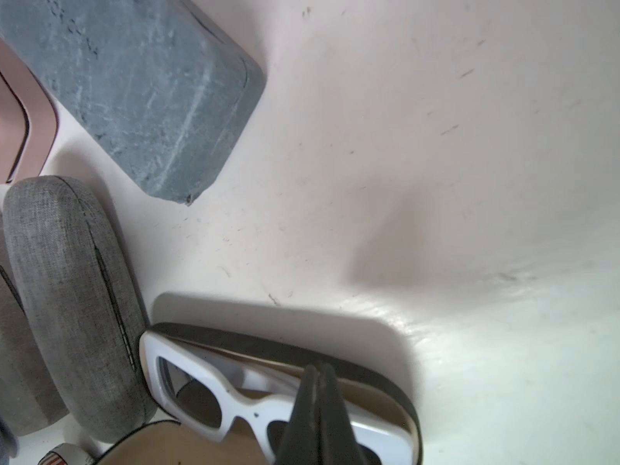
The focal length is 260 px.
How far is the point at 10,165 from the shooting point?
166mm

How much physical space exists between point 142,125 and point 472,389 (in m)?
0.171

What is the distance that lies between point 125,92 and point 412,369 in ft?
0.536

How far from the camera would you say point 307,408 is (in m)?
0.073

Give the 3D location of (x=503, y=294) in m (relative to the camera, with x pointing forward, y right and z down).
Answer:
(0.100, 0.075, 0.022)

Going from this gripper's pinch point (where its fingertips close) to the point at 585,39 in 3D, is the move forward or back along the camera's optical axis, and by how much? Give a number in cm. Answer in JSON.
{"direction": "back", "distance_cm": 1.9}

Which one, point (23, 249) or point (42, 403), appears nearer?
point (23, 249)

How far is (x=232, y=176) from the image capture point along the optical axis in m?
0.130

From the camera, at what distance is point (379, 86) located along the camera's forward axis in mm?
99

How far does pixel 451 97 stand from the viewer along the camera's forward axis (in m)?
0.092

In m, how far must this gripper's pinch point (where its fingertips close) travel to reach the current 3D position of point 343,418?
0.027

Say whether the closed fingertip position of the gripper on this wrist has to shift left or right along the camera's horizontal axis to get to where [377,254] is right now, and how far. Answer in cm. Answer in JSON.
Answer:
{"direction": "right", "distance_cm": 2.7}

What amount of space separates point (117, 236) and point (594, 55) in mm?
237

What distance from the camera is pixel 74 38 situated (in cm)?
10.7

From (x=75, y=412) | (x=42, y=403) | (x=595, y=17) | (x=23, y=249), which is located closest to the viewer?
(x=595, y=17)

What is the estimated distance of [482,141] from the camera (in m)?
0.092

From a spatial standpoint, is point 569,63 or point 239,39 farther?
point 239,39

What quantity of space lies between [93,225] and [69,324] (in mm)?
52

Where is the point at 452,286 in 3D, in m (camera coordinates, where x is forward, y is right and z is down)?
(0.106, 0.059, 0.021)

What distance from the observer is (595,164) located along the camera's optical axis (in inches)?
3.24

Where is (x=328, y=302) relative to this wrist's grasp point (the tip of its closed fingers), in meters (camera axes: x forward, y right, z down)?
(0.032, 0.007, -0.018)

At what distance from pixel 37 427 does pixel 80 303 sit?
14.3 cm

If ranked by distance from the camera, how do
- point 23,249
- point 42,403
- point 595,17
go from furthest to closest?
point 42,403 → point 23,249 → point 595,17

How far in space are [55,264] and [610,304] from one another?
0.245 m

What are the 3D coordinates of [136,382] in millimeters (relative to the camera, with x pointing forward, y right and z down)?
(172, -113, 91)

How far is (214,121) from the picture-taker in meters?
0.102

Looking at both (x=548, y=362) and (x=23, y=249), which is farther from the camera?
(x=23, y=249)
